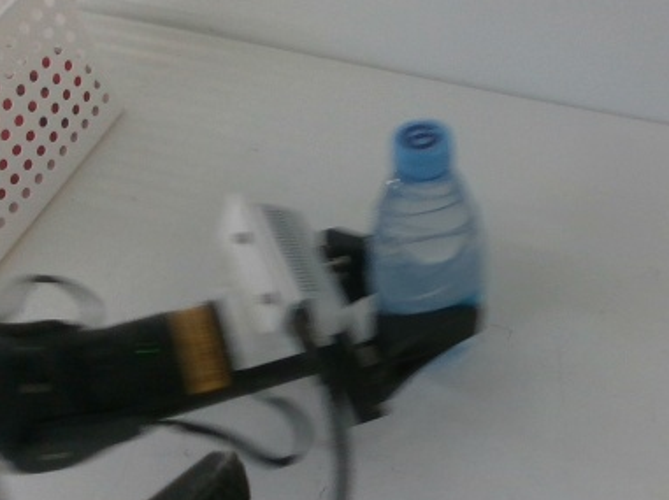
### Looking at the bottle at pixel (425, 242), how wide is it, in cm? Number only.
5.2

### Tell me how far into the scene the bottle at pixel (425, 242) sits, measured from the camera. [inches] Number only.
15.4

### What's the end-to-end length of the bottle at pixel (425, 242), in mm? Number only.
99

